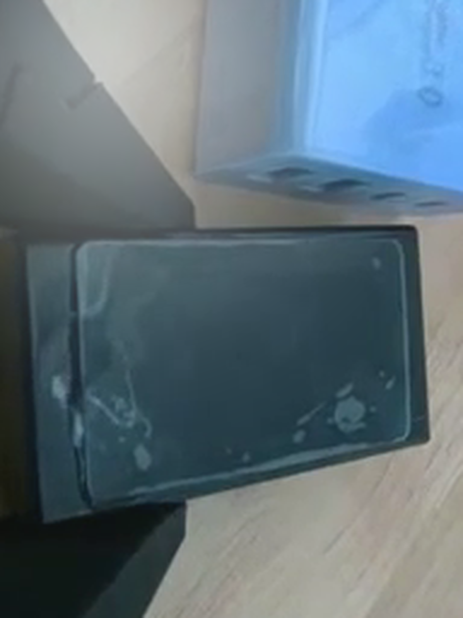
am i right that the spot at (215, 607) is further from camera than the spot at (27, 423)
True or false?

True.

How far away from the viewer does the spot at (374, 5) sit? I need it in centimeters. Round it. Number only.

9

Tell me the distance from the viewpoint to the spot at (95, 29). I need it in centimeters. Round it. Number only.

10

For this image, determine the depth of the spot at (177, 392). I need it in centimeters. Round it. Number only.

9

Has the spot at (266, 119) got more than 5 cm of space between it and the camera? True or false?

True.

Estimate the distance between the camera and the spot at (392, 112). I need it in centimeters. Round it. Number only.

9

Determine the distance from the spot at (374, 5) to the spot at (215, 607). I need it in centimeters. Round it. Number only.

8

